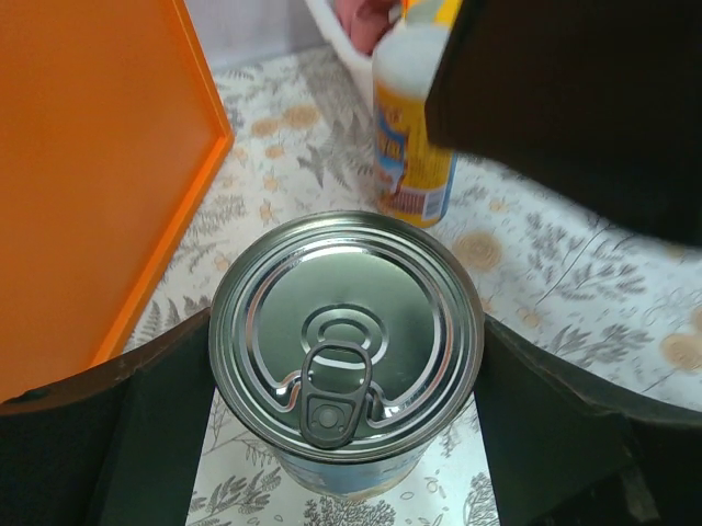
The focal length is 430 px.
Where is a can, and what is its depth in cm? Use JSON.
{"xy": [347, 322], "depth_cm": 13.3}
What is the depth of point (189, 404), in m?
0.114
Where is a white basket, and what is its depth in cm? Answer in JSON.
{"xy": [357, 63], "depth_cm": 32.4}
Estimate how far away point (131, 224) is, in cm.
32.1
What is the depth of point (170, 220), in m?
0.371
